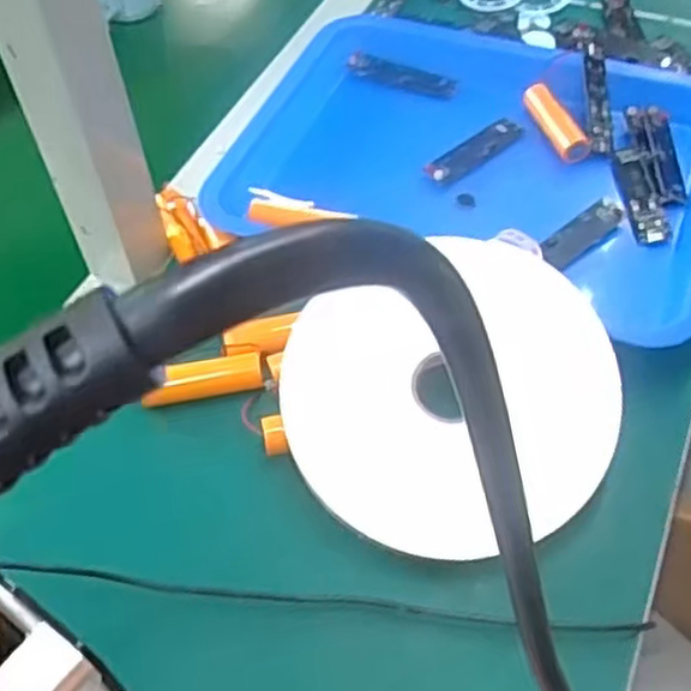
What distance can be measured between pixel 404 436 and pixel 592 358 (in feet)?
0.369

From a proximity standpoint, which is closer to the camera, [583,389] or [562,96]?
[583,389]

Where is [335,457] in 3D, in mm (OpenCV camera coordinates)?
(-5, 58, 450)

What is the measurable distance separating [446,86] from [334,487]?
384 mm

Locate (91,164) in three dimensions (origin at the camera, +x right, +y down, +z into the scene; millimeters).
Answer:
(-141, -100, 481)

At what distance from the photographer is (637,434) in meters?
0.453

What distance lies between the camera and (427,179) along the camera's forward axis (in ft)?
2.009

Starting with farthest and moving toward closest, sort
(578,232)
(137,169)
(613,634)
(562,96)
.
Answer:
(562,96), (578,232), (137,169), (613,634)

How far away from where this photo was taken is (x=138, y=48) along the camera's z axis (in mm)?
806

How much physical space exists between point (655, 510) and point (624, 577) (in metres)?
0.040

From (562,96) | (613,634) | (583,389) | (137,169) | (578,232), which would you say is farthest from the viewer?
(562,96)

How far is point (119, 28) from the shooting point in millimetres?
781

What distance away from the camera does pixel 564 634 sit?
1.388ft

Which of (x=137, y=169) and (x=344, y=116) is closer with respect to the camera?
(x=137, y=169)

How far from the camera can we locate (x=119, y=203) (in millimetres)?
510

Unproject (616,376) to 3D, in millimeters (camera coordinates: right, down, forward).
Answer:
(146, 17, 462)

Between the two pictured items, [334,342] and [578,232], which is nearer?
[334,342]

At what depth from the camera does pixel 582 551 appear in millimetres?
439

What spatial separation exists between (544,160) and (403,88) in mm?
139

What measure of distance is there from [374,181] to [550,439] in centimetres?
24.2

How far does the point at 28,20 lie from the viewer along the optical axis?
0.415 m

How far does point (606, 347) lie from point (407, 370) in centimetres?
11.0

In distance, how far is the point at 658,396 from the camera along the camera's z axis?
0.462 metres
